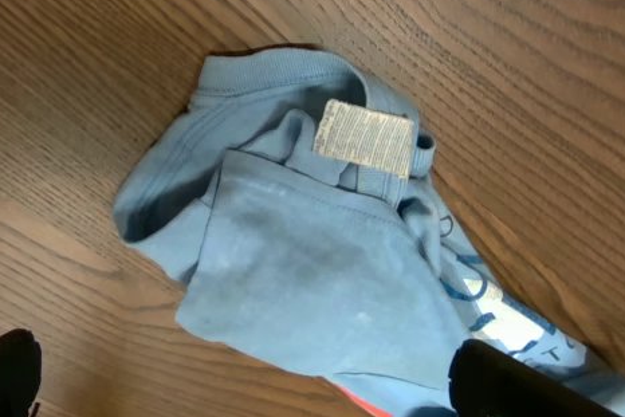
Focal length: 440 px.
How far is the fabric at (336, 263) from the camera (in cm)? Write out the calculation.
True size ≈ 13.9 cm
Opposite edges: (227, 343), (435, 192)
Size in the image = √((435 - 227)² + (343 - 192)²) = 257 px
Distance = focal length × true size / size in the image = 440 × 13.9 / 257 = 23.8 cm
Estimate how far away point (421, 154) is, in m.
0.218
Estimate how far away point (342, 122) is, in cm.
19.8
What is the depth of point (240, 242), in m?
0.217
